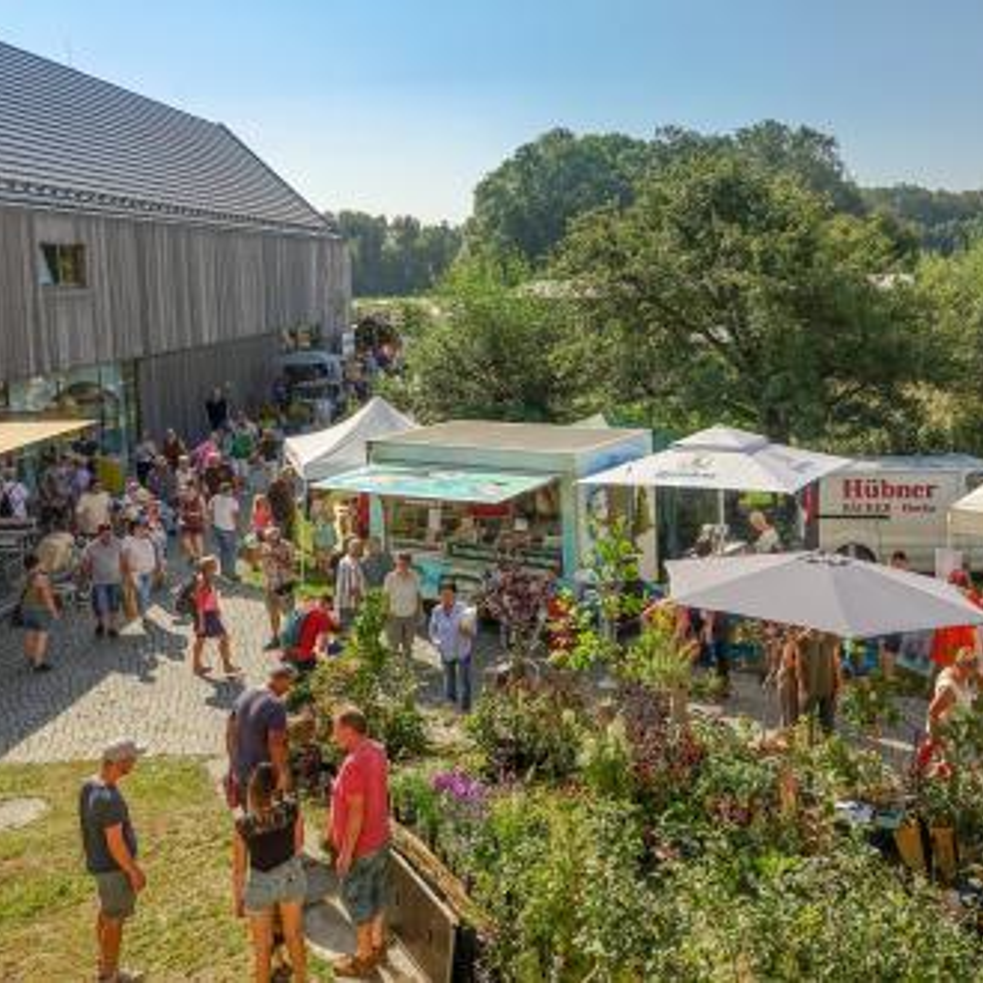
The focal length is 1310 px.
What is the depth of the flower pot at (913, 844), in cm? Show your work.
Edges: (910, 814), (917, 872)
Actual size ≈ 36.6 cm
Size in pixels = √((917 − 910)² + (872 − 814)²) = 58 px
Distance = focal length × actual size ÷ size in pixels = 1310 × 36.6 ÷ 58 = 826.7 cm
